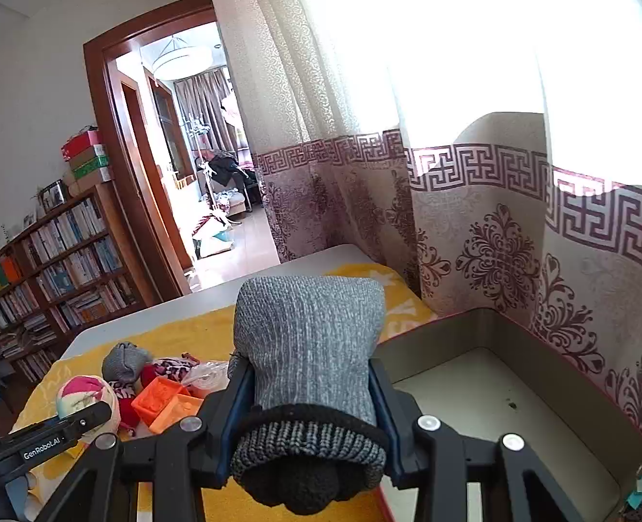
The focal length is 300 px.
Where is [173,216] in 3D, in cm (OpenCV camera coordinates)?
(-142.1, -45.4, 261.3)

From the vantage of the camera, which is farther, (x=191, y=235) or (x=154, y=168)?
(x=191, y=235)

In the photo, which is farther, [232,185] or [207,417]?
[232,185]

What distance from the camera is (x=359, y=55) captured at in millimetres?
383

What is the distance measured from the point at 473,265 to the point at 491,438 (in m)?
0.225

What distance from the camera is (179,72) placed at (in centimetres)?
235.0

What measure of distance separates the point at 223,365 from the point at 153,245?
5.400 ft

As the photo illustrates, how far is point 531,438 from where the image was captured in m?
0.170

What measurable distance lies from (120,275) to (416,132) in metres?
1.769

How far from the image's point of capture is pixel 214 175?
14.241ft

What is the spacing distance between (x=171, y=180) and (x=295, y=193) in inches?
113.08

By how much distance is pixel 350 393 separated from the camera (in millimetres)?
84

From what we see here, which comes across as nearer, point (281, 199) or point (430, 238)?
point (430, 238)

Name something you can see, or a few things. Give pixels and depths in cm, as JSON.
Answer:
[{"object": "grey knitted sock roll", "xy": [309, 342], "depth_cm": 9.6}, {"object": "open red tin", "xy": [507, 395], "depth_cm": 21.9}, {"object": "curtain", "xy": [484, 250], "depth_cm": 34.0}]

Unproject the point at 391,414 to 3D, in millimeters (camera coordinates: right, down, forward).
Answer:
(22, 45, 79)

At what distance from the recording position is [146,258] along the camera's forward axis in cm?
164.4

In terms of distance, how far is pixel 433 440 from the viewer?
2.58 inches

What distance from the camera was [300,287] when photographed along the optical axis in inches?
4.52
